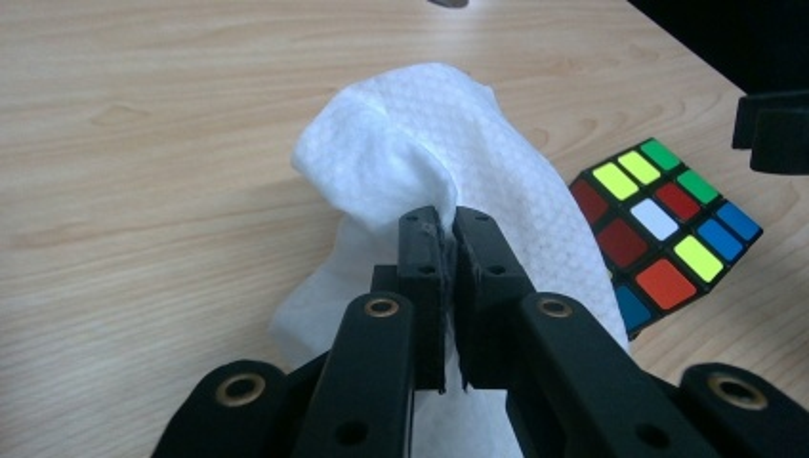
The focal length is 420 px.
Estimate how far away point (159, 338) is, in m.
0.13
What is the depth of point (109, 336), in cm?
12.8
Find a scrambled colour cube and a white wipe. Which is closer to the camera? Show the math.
Scrambled colour cube: at (670, 229), depth ≈ 14.2 cm
White wipe: at (430, 124), depth ≈ 11.7 cm
Comparison: 11.7 < 14.2
Closer: white wipe
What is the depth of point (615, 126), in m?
0.28
